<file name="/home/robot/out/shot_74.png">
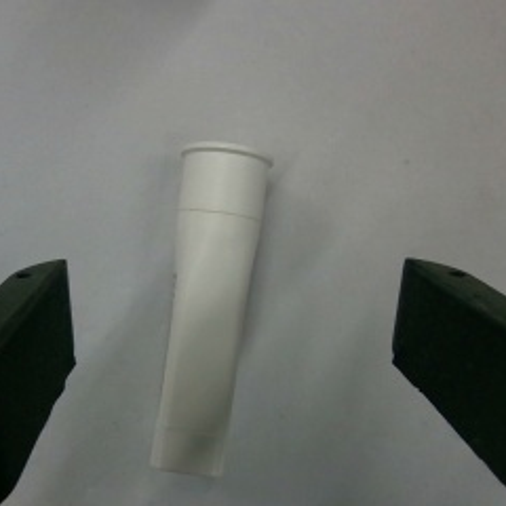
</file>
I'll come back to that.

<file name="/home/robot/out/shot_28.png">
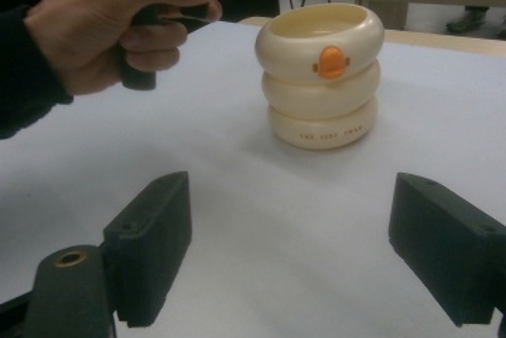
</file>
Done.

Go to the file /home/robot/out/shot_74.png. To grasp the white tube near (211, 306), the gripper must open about 2.0 centimetres.
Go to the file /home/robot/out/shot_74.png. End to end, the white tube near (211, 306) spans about 9.1 centimetres.
